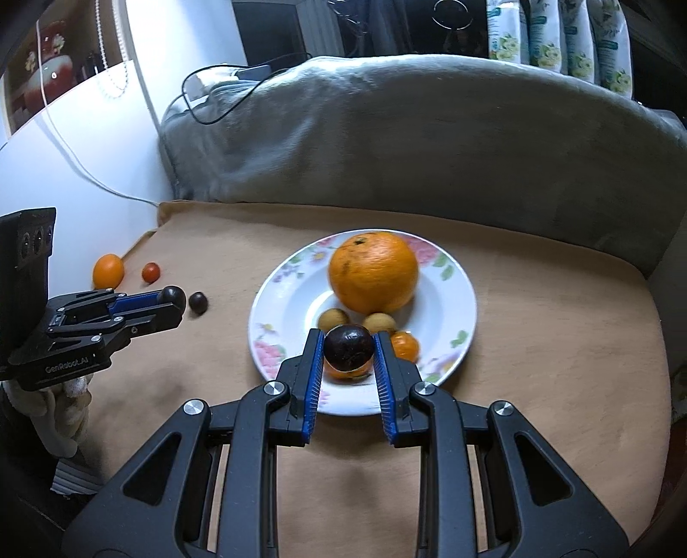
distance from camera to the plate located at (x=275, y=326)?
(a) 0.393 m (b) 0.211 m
(b)

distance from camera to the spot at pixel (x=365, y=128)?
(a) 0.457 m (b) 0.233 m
(b)

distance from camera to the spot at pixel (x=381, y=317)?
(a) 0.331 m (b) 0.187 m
(b)

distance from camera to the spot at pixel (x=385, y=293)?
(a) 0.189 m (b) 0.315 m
(a)

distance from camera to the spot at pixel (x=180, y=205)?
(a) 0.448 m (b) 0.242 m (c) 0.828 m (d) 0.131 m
(a)

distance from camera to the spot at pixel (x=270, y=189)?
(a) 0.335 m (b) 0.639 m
(a)

